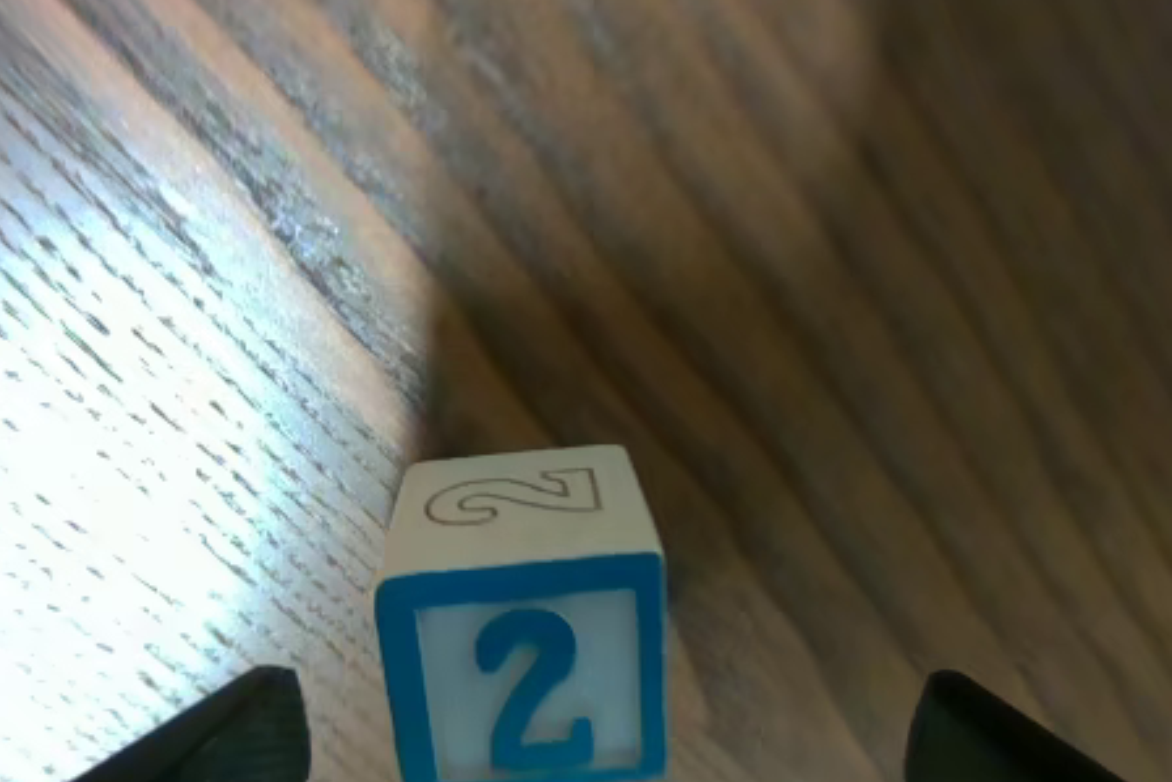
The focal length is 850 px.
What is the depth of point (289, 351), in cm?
10.7
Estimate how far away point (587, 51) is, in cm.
9.9
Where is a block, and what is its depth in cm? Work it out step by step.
Location: (521, 584)
Endpoints: (380, 637), (663, 609)
Size in pixels = sqrt((663 - 380)^2 + (637 - 609)^2) = 284 px
Physical size ≈ 2.9 cm
Depth = focal length * physical size / size in pixels = 850 * 2.9 / 284 = 8.7 cm
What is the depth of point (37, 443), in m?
0.107
